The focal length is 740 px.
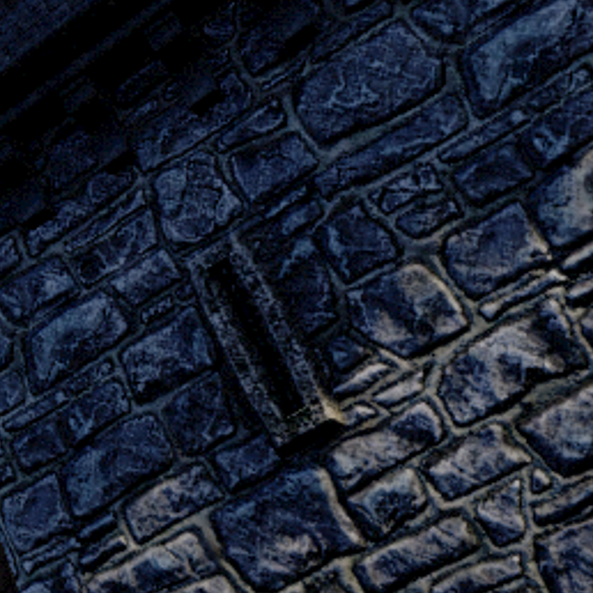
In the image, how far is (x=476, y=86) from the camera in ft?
20.0

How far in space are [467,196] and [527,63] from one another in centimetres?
116

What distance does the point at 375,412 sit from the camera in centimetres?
598

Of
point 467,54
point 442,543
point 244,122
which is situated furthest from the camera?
point 244,122

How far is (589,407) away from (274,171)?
3133 mm

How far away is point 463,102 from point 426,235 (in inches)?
44.6

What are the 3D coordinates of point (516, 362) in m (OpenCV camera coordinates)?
(1.63, 0.49, 5.75)

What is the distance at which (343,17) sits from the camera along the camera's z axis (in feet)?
21.2

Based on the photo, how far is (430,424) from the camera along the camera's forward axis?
19.2 feet

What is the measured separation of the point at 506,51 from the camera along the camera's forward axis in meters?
6.05

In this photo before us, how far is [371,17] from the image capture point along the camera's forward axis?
640 centimetres

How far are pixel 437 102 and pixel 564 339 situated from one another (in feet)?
7.02

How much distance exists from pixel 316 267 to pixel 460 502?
2.16 metres

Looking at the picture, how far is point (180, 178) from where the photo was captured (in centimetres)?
670

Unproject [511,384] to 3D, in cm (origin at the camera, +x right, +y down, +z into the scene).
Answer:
(160, 66, 574)

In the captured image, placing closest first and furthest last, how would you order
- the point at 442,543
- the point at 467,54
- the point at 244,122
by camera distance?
the point at 442,543, the point at 467,54, the point at 244,122

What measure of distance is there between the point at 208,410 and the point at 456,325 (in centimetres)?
220

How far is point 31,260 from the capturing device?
703cm

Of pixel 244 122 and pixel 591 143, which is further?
pixel 244 122

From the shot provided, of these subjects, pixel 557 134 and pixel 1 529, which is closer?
pixel 557 134

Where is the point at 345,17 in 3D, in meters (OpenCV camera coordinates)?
(0.41, -2.45, 6.46)

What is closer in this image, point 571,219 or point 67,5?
point 571,219

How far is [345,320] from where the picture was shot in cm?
613
